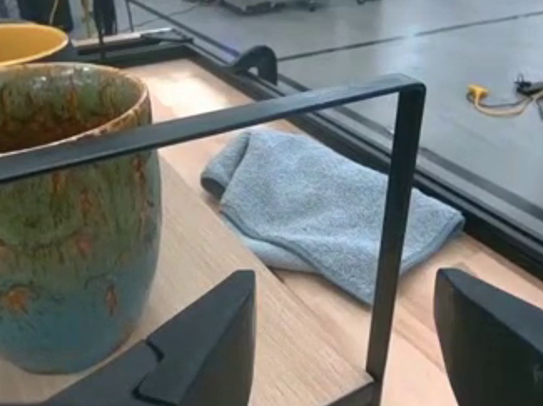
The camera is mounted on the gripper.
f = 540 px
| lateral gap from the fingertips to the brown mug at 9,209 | 101 mm left |
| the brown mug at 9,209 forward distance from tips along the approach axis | 63 mm |
